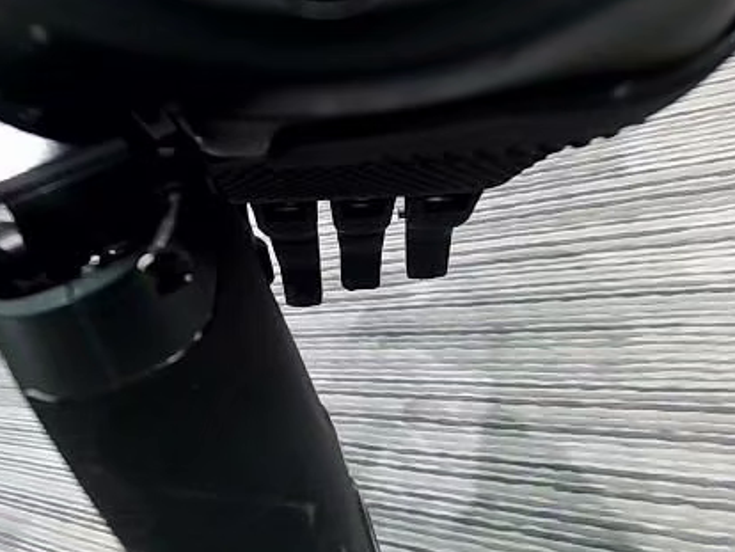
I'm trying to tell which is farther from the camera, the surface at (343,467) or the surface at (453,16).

The surface at (343,467)

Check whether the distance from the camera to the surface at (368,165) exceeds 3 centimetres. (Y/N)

Y

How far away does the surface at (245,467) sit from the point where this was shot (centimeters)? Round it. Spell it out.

Seven centimetres

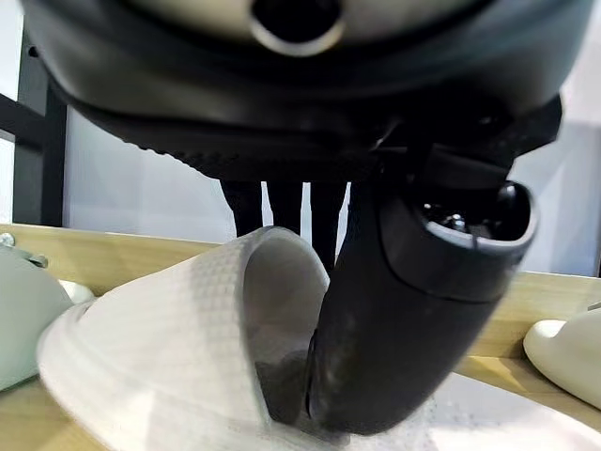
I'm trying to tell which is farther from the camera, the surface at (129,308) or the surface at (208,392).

The surface at (129,308)

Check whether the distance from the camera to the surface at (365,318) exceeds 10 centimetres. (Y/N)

N

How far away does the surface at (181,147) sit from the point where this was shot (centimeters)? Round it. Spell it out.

Six centimetres

